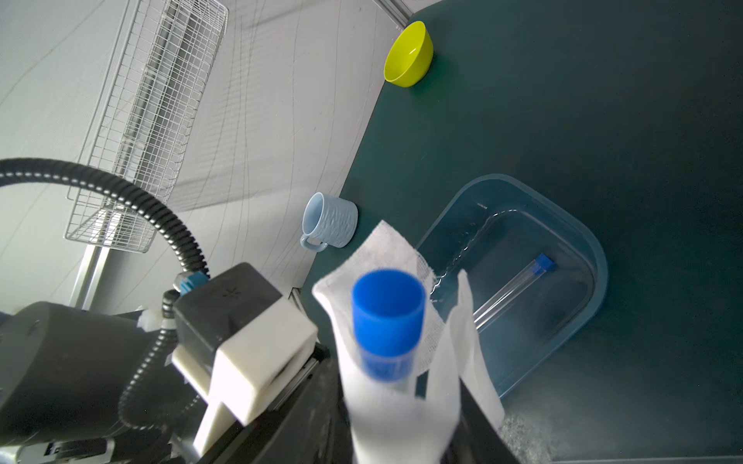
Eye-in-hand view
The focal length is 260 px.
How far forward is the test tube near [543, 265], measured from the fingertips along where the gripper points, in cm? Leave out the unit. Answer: 16.1
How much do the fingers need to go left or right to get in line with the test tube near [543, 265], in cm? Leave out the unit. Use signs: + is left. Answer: -16.5
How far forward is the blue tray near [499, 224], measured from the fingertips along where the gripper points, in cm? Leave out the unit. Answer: 22.5
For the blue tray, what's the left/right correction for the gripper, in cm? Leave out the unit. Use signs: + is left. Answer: -14.4
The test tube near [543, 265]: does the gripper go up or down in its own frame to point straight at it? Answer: down
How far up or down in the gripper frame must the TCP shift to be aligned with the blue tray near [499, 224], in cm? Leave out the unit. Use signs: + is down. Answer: 5.2
